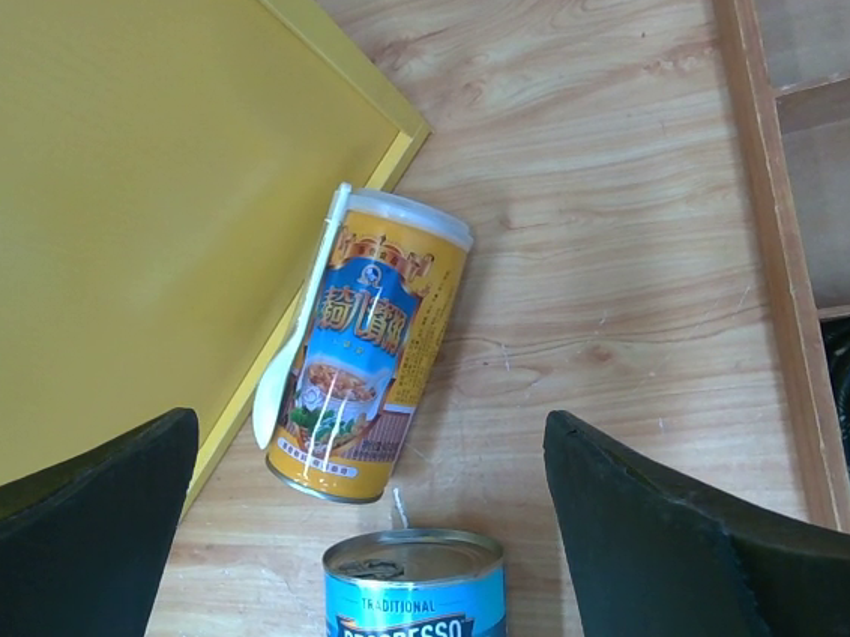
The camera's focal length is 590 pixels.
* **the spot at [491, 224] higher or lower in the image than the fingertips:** Higher.
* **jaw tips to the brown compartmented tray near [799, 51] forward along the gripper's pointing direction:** 180 mm.
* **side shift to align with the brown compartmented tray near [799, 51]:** Right by 183 mm.
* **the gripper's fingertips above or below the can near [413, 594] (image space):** Above.
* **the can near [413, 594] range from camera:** 234 mm.
